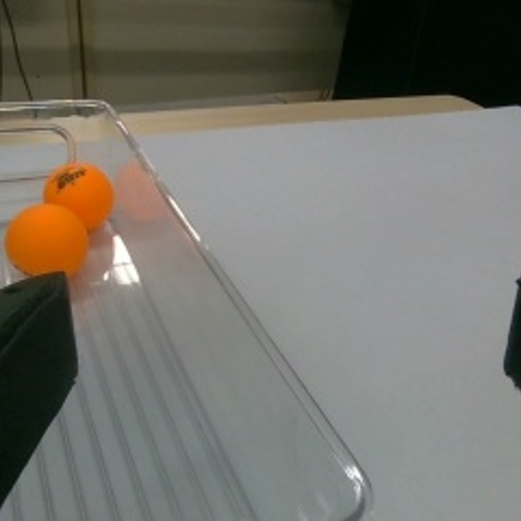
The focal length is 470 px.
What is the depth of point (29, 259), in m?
0.236
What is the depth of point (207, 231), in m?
0.315
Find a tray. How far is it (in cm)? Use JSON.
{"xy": [189, 437], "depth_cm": 19.7}
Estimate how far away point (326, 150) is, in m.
0.439
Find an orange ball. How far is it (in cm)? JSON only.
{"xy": [46, 242], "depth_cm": 23.6}
